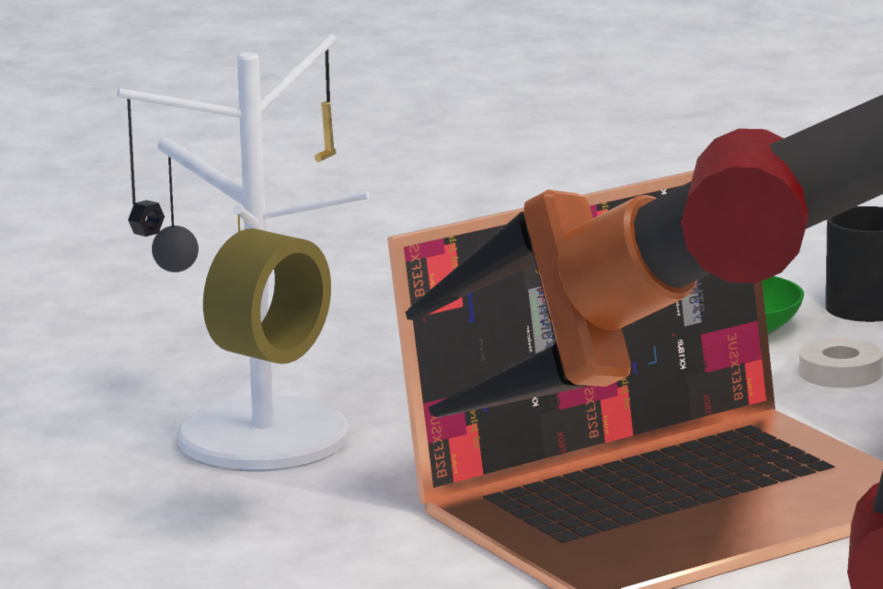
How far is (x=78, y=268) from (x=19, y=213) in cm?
18.8

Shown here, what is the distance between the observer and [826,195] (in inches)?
87.15

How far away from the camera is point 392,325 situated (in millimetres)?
3178

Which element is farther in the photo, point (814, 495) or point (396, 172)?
point (396, 172)

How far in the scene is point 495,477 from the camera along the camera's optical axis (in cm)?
278.9

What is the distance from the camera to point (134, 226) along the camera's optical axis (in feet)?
9.243

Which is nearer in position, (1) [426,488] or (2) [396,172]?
(1) [426,488]

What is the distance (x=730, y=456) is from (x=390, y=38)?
1.387 meters

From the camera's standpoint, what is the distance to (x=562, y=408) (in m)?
2.816

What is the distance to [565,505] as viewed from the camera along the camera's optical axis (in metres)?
2.739

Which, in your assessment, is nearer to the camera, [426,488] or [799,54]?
[426,488]

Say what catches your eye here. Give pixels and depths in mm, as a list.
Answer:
- nut (140, 218): 2810 mm
- hex key (326, 133): 2908 mm

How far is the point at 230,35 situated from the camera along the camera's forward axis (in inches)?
163.07

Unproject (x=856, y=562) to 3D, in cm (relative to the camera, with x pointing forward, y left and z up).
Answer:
(236.4, -27.9, -18.0)

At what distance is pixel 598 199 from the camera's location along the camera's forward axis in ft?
9.241

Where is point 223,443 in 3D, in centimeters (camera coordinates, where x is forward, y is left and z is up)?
(287.6, 17.9, -12.1)

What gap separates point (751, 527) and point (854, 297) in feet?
1.682

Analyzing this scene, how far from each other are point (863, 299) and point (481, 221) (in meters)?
0.527
